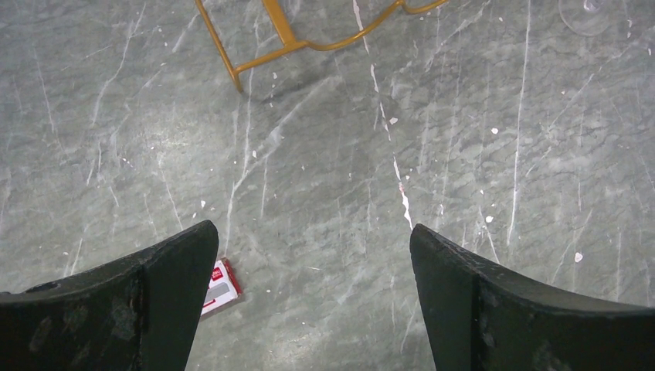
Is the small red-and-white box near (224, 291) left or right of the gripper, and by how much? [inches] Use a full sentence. The lateral offset of the small red-and-white box from the gripper fingertips is 3 inches to the left.
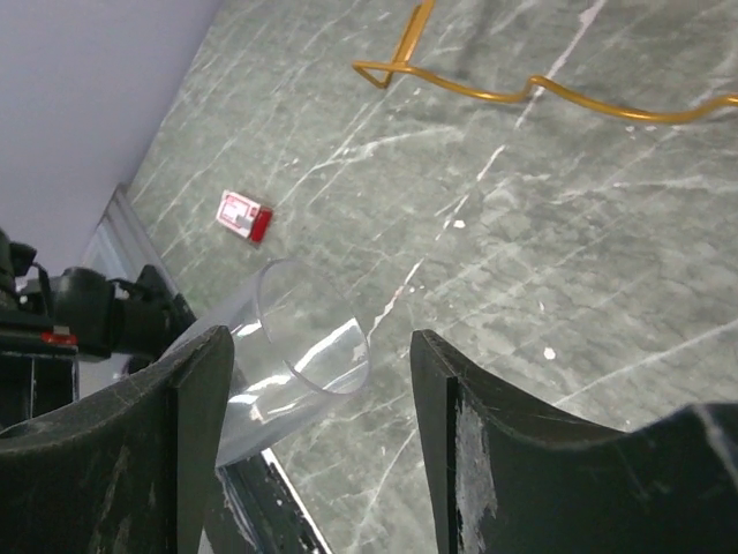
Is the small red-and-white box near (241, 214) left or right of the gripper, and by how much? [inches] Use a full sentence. The lateral offset of the small red-and-white box from the gripper fingertips is 4 inches to the left.
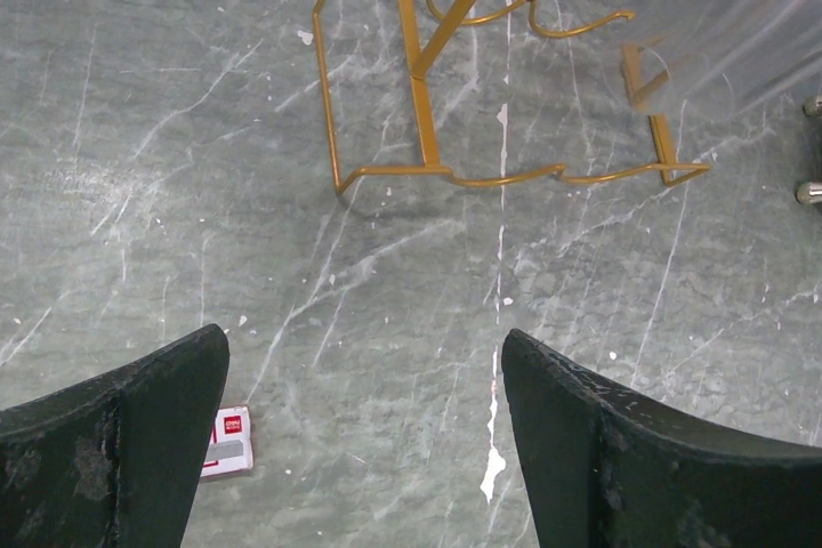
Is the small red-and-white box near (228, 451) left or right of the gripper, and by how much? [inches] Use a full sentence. The lateral offset of the small red-and-white box from the gripper fingertips is 3 inches to the left.
